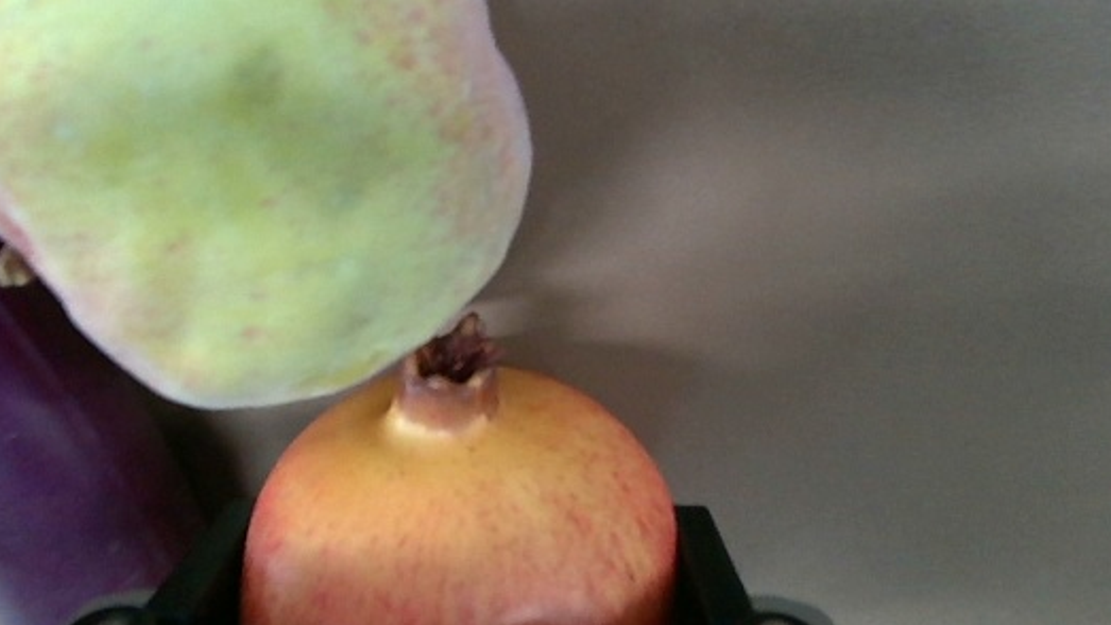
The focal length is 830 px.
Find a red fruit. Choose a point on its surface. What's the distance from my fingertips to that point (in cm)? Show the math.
Where the fingertips would meet: pixel (473, 536), depth ≈ 16.4 cm
Red fruit: pixel (459, 553), depth ≈ 11.2 cm
Ahead = object depth − fingertip depth = 11.2 − 16.4 = -5.2 cm
Right of the fingertips ≈ 0.2 cm
Down from the fingertips ≈ -1.7 cm
Total distance = √(ahead² + right² + down²) = √((-5.2)² + 0.2² + (-1.7)²) = 5.5 cm
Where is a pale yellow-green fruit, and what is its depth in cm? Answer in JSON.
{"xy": [221, 90], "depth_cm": 8.8}
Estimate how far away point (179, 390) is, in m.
0.103
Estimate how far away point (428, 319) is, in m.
0.109
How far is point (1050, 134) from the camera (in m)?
0.141
